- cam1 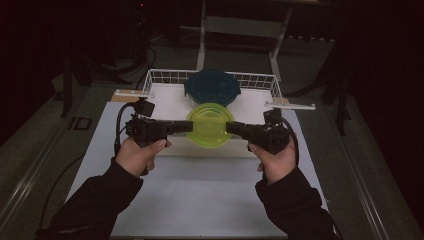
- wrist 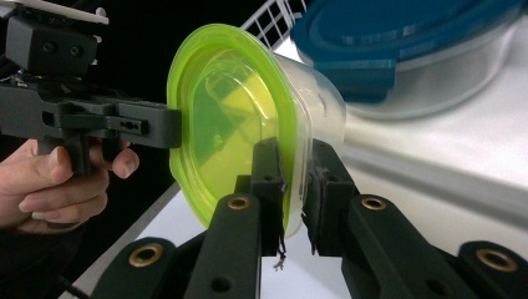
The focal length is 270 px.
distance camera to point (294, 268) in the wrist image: 36.8 centimetres
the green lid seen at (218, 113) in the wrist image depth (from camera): 14.3 centimetres
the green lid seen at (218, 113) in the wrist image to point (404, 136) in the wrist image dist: 35.4 centimetres
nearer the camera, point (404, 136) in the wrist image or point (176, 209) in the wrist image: point (404, 136) in the wrist image
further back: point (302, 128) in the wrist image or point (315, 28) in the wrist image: point (315, 28) in the wrist image
